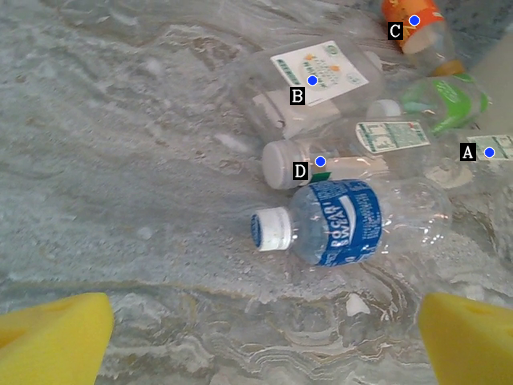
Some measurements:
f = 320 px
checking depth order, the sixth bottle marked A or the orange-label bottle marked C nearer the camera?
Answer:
the sixth bottle
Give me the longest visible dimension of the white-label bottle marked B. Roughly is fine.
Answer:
0.15 metres
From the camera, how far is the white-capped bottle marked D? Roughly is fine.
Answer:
0.26 metres
